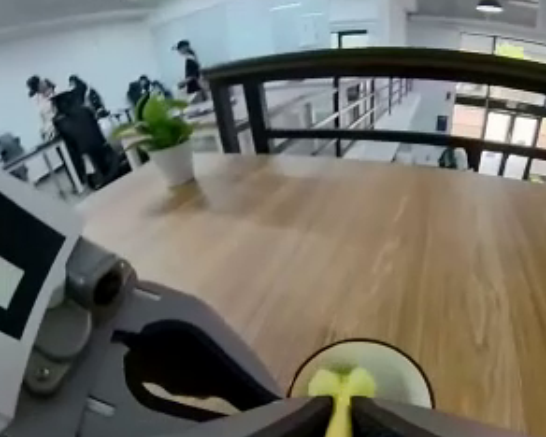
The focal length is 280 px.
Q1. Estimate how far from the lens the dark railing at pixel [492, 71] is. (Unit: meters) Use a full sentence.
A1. Measured from the camera, the dark railing at pixel [492, 71] is 0.535 m away.

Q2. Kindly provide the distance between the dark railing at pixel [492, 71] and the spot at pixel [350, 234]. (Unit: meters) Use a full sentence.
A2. The straight-line distance between the dark railing at pixel [492, 71] and the spot at pixel [350, 234] is 0.592 m.

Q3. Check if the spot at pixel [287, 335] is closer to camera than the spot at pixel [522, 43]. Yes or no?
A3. Yes.

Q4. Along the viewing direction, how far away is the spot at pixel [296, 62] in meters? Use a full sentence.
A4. Along the camera's viewing axis, the spot at pixel [296, 62] is 0.804 m out.

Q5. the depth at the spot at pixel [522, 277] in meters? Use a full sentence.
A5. The picture puts the spot at pixel [522, 277] at a depth of 0.267 m.

